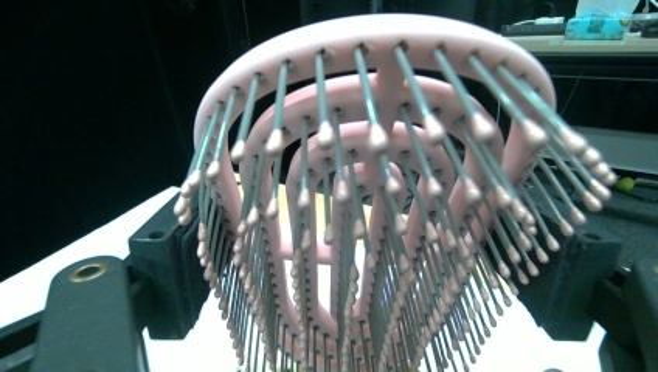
Range to pixel (657, 208)? Roughly is fine. -> 147 centimeters
For my depth test, please say which of pixel (123, 182) and pixel (211, 65) is the farther object. -> Pixel (211, 65)
I'd like the distance from the camera to pixel (59, 157). Roughly is fine. -> 94 centimeters
Work out how far pixel (155, 118) is from the camera's viewpoint. Roughly is fine. -> 118 centimeters
Please determine how far apart pixel (95, 106) and pixel (123, 182) are. Roughly is fine. -> 26 centimeters
Is pixel (95, 106) less than 200 centimeters away from where the picture was taken? Answer yes or no. -> Yes
Pixel (155, 118) from pixel (31, 25), distance? Roughly is fine. -> 41 centimeters
Give the depth of pixel (31, 25) relative to the camera. Roughly is fine. -> 83 centimeters
